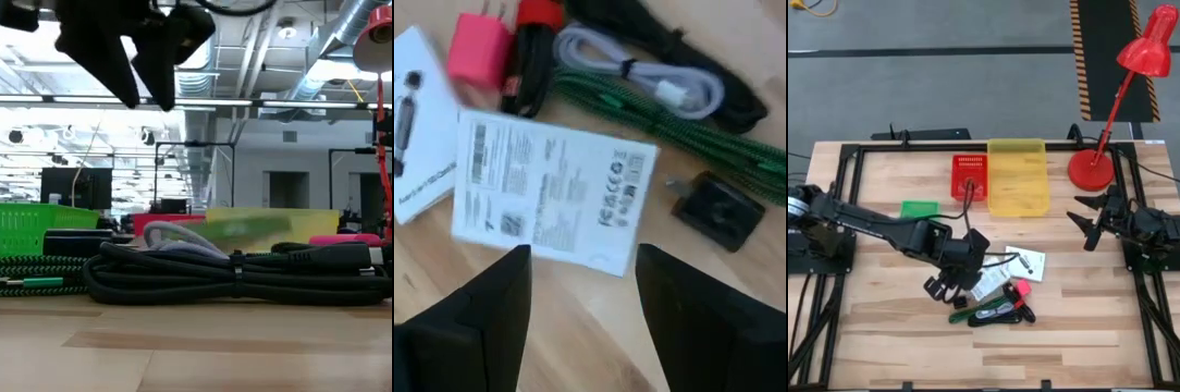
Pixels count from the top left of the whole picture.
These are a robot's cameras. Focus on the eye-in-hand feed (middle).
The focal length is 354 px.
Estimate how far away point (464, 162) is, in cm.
21.3
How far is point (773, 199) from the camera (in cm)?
20.7
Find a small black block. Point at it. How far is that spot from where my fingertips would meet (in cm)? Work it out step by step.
Where the fingertips would meet: pixel (587, 261), depth ≈ 11.0 cm
Small black block: pixel (719, 210), depth ≈ 19.2 cm
Ahead = object depth − fingertip depth = 19.2 − 11.0 = 8.2 cm
Right of the fingertips ≈ 7.9 cm
Down from the fingertips ≈ -1.3 cm
Total distance = √(ahead² + right² + down²) = √(8.2² + 7.9² + (-1.3)²) = 11.5 cm
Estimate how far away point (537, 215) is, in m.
0.21
